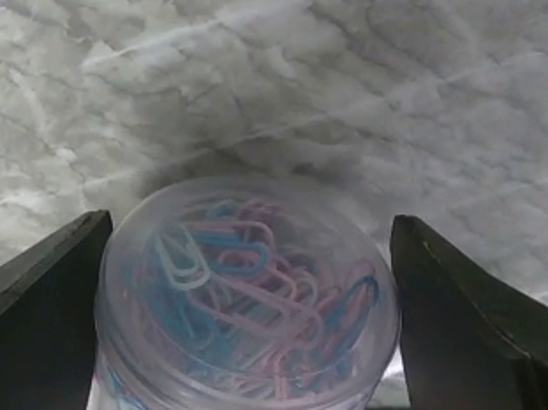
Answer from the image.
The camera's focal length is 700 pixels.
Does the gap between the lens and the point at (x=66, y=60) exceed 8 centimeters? Yes
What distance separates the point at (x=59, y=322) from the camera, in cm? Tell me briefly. Estimated at 11.5 centimeters.
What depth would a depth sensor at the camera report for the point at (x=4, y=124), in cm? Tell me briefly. Its depth is about 15.4 centimeters.
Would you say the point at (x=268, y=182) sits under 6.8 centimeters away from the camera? No
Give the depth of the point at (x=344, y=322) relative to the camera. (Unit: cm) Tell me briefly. I'd estimate 13.2 centimeters.
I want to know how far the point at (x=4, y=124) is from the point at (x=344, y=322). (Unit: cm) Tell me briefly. ~8.6 centimeters
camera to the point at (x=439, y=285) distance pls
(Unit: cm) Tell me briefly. Looks like 10.6 centimeters.
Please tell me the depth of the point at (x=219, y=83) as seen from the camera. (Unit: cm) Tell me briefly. 14.5 centimeters from the camera.
